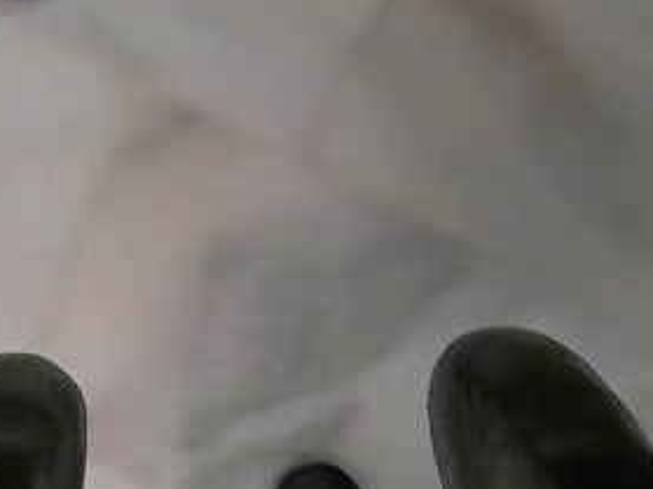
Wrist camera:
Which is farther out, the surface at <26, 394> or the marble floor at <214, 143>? The marble floor at <214, 143>.
